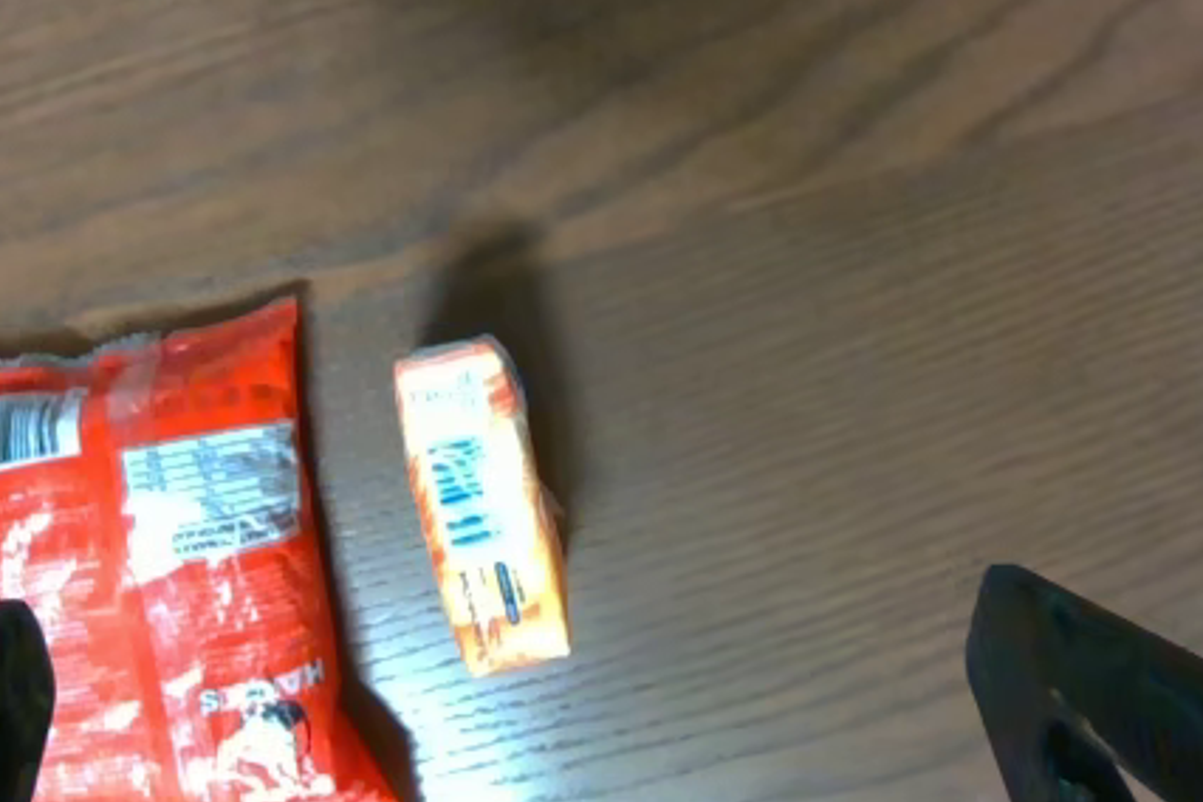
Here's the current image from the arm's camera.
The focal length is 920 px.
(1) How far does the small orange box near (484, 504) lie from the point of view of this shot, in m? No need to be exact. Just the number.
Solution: 0.21
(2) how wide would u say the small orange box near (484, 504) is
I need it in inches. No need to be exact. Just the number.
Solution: 1
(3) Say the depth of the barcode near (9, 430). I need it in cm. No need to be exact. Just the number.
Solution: 24
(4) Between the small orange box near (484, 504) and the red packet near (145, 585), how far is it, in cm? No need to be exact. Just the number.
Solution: 9
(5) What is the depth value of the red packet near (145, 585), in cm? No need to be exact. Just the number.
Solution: 23
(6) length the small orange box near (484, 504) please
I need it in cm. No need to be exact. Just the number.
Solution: 8
